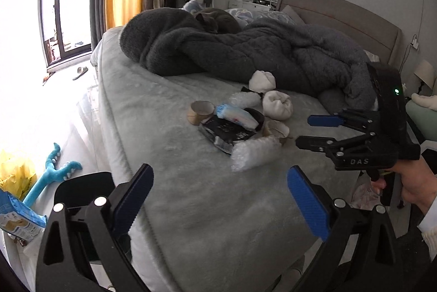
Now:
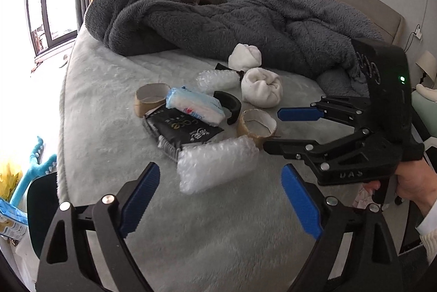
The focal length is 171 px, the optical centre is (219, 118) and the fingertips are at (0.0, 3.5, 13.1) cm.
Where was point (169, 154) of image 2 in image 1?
[223, 148]
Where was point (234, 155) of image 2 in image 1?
[268, 145]
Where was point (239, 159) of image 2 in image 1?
[271, 148]
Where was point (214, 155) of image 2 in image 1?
[257, 145]
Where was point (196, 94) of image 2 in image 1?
[238, 109]
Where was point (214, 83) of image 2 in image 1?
[244, 102]
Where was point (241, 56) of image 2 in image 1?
[260, 81]
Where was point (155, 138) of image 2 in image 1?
[211, 138]
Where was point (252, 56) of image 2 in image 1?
[269, 80]
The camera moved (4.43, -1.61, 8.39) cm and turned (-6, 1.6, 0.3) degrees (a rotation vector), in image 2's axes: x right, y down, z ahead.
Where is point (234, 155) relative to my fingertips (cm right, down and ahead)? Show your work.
Same point in image 1: (268, 145)
Lens distortion: too large to triangulate
Estimated depth ≈ 12.9 cm
Right of the camera = (x − centre x) × depth / focal length = (234 − 219) × 12.9 / 171 = 1.1 cm
Down from the camera = (y − centre y) × depth / focal length = (155 − 118) × 12.9 / 171 = 2.8 cm
Offset = (right, down, depth) − fingertips = (1.1, 2.8, 12.9) − (0.0, 3.5, 13.1) = (1.1, -0.7, -0.2) cm
Is that point where the fingertips would close? yes
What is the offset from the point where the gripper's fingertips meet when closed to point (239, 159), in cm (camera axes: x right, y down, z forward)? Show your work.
Same point in image 1: (271, 148)
Lens distortion: small
With the camera's turn undone = (271, 148) rotated by (6, -1.6, -0.3) degrees = (265, 129)
Shift in y = 129 − 159 = -30 px
Pixels from centre = 129 − 118 = 11 px
Depth = (focal length × move down − pixels from centre × move ahead) / shift = (171 × (-1.61) − 11 × 8.39) / (-30) = (-275.31 − 92.29) / (-30) = -367.6 / (-30) = 12.3 cm
Right of the camera = (x − centre x) × depth / focal length = (239 − 219) × 12.3 / 171 = 1.4 cm
Down from the camera = (y − centre y) × depth / focal length = (159 − 118) × 12.3 / 171 = 2.9 cm
Offset = (right, down, depth) − fingertips = (1.4, 2.9, 12.3) − (0.0, 3.5, 13.1) = (1.4, -0.6, -0.8) cm
Is that point where the fingertips would close? yes
